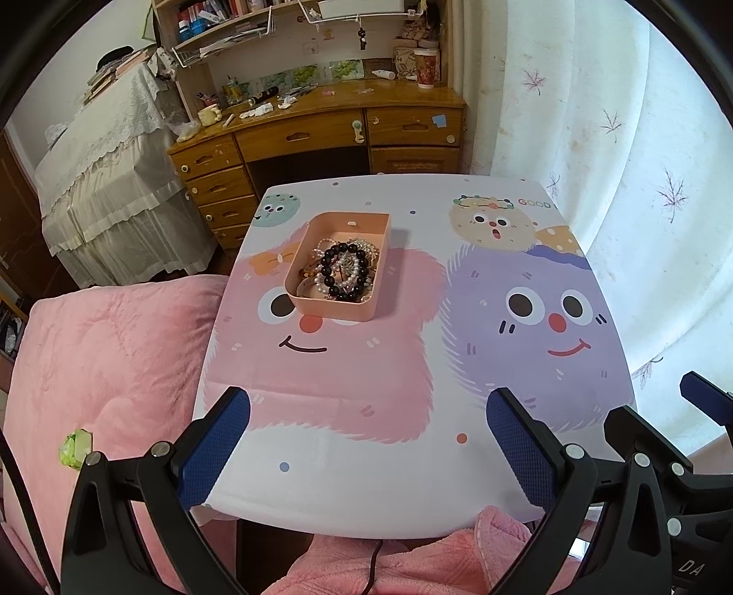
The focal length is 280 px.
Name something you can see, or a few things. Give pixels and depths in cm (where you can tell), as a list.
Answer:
- pink open box [321,309]: 38.5 cm
- black bead bracelet [346,270]
- wooden desk [321,133]: 84.5 cm
- small table [390,481]: 27.7 cm
- pink quilt [106,366]
- pearl strand [321,282]

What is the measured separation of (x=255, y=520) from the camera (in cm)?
25.7

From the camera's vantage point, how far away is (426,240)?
0.461m

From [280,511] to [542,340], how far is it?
1.349ft

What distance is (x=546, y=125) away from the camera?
1.450 ft

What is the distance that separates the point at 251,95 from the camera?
1.071 metres

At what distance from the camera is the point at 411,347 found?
0.363 meters

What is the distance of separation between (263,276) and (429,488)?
0.402 m

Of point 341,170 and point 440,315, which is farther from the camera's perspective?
point 341,170

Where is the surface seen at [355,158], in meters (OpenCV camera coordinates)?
(-0.036, -0.572, 0.952)

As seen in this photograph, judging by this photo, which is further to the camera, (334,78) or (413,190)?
(334,78)

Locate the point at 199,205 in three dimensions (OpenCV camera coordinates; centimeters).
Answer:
(-77.7, -49.2, 109.0)

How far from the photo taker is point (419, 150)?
0.891m

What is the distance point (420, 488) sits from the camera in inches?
10.55

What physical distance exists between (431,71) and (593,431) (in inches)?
46.54

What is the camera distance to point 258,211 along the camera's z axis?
561 millimetres

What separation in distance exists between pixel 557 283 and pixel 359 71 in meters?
1.314

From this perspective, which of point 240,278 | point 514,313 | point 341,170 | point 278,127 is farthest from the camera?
point 341,170
